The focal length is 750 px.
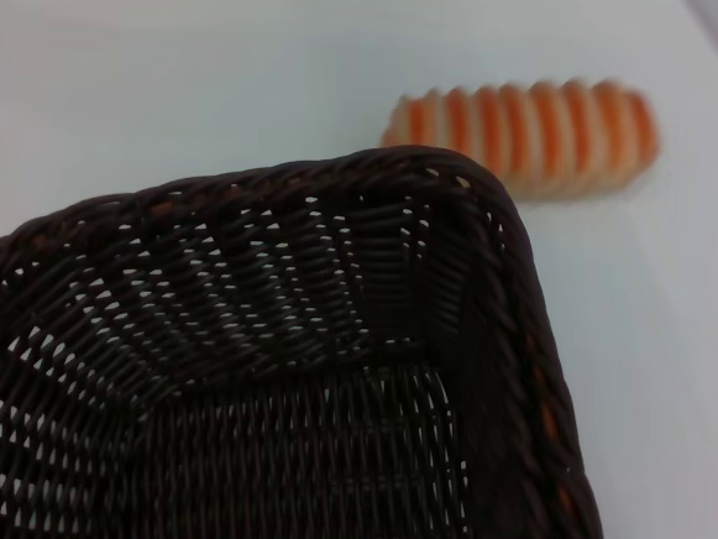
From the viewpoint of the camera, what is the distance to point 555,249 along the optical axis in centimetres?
39.4

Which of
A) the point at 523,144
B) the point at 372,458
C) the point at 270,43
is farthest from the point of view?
the point at 270,43

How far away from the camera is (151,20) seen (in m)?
0.448

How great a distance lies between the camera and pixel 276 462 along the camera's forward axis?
323 mm

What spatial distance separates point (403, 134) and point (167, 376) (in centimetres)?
17.5

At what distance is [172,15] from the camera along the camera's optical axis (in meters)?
0.453

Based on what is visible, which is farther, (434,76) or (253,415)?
(434,76)

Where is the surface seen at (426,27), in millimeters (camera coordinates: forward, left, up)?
(476, -43, 153)

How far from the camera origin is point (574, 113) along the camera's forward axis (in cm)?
40.6

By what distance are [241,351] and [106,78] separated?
18.4 cm

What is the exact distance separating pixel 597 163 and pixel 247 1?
9.24 inches

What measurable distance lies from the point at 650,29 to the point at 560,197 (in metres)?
0.171

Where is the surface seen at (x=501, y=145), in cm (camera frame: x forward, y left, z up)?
(39.2, -7.5, 6.5)

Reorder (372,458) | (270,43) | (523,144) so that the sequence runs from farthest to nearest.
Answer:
(270,43) → (523,144) → (372,458)

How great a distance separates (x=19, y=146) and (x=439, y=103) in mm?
220

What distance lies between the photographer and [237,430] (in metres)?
0.334

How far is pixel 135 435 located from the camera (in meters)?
0.336

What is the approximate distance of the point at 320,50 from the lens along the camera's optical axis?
0.454m

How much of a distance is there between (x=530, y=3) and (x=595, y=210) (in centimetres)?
17.2

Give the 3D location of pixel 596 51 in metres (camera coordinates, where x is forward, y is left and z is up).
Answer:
(0.484, -0.153, 0.141)

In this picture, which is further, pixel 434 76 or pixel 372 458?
pixel 434 76

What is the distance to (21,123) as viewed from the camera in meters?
0.395
